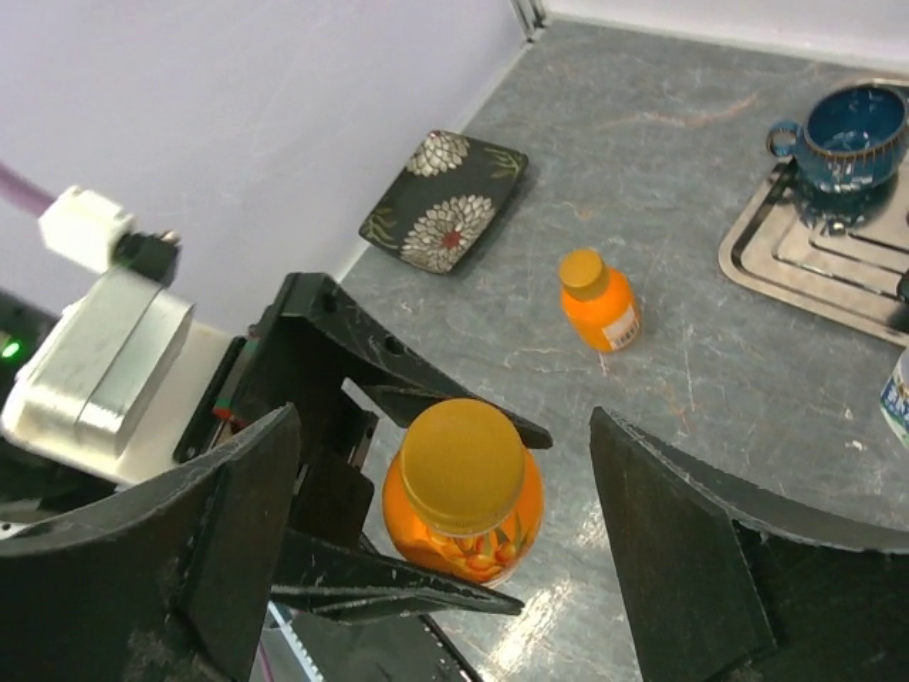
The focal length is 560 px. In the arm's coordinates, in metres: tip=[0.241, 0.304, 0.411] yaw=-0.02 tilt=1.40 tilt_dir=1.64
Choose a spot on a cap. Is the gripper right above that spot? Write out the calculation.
Cap: pixel (462, 448)
Going straight down, the gripper lands at: (491, 452)
Offset right in the picture ≈ -0.009 m
Offset up in the picture ≈ 0.002 m
Picture right, in the arm's axes = (cos(yaw), sin(yaw)) = (cos(-0.02), sin(-0.02)) = (1.000, -0.020)
Picture up, in the arm's axes = (-sin(yaw), cos(yaw)) = (0.020, 1.000)
Move = offset right * picture right + offset up * picture up = -0.009 * (1.000, -0.020) + 0.002 * (0.020, 1.000) = (-0.009, 0.002) m
Goal = tip + move = (0.241, 0.304) + (-0.009, 0.002) = (0.232, 0.306) m
Length of the move = sqrt((-0.009)^2 + 0.002^2) = 0.009 m
Lined up (within 0.02 m)? 0.009 < 0.02, so yes
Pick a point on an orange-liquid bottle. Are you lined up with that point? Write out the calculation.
Orange-liquid bottle: pixel (462, 493)
Going straight down, the gripper lands at: (491, 452)
Offset right in the picture ≈ -0.010 m
Offset up in the picture ≈ -0.012 m
Picture right, in the arm's axes = (cos(yaw), sin(yaw)) = (cos(-0.02), sin(-0.02)) = (1.000, -0.020)
Picture up, in the arm's axes = (-sin(yaw), cos(yaw)) = (0.020, 1.000)
Move = offset right * picture right + offset up * picture up = -0.010 * (1.000, -0.020) + (-0.012) * (0.020, 1.000) = (-0.010, -0.012) m
Goal = tip + move = (0.241, 0.304) + (-0.010, -0.012) = (0.231, 0.292) m
Length of the move = sqrt((-0.010)^2 + (-0.012)^2) = 0.016 m
Lined up (within 0.02 m)? 0.016 < 0.02, so yes
